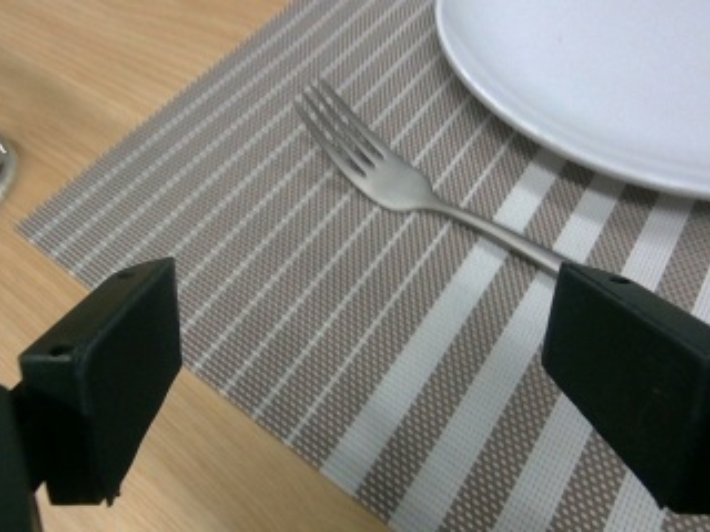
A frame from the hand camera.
The spot at pixel (655, 262) — depth? In millimetres, please.

171

Length of the straight line joining the spot at pixel (655, 262) and the fork seen at (400, 180)? In millimetres, please.

91

How far does the spot at pixel (313, 227) lie from the point of view of this shot? In millimetres, please.

180

Depth comparison between the spot at pixel (629, 502) and the spot at pixel (187, 324): which is farther?

spot at pixel (187, 324)

Does the spot at pixel (203, 211) lie farther from the camera than the spot at pixel (593, 351)? Write 1 for yes and 0 for no.

1

Could you estimate how far the fork seen at (400, 180) is from the camera? In millimetres, please.

187

Does the spot at pixel (591, 182) lie beyond 400mm of the camera? Write 1 for yes and 0 for no.

0

Say how far the spot at pixel (187, 324) is from the spot at pixel (629, 502). In millimetres, please.

138

